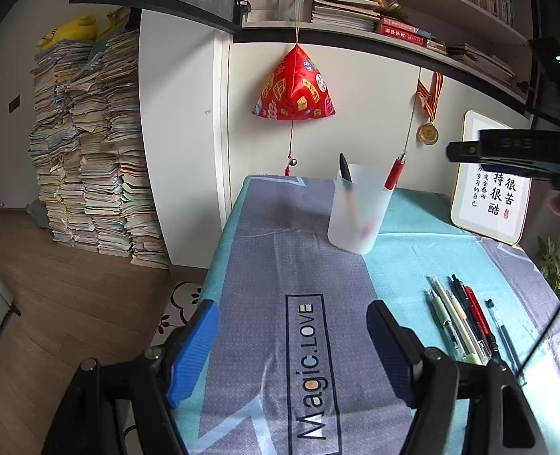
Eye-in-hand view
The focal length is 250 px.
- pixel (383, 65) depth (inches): 20.0
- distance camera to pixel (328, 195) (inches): 17.3
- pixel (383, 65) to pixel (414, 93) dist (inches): 4.6
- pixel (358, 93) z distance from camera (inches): 22.2
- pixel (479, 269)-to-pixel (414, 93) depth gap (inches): 10.1
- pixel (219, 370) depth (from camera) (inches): 6.8
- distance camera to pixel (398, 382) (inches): 2.6
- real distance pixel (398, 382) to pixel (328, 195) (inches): 15.4
